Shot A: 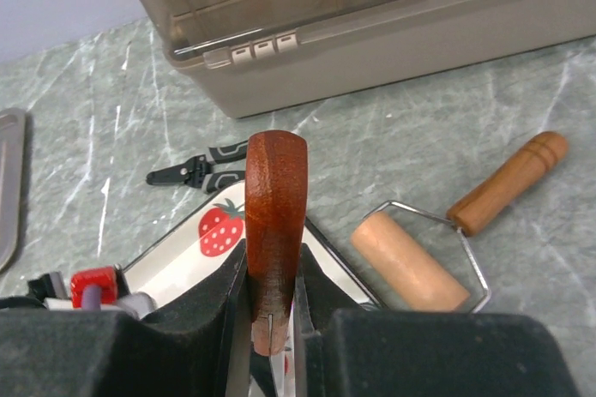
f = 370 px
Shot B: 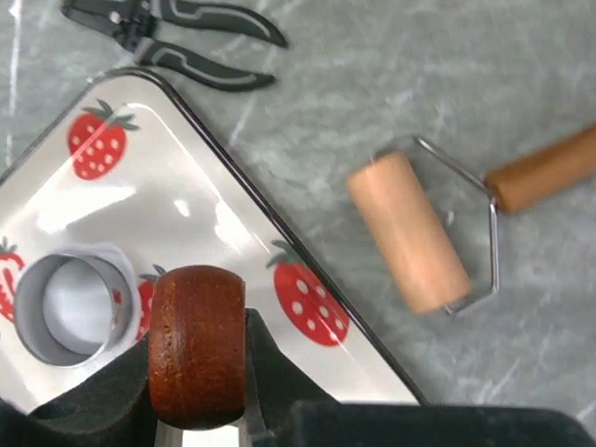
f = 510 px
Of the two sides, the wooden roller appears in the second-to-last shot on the right.
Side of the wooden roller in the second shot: left.
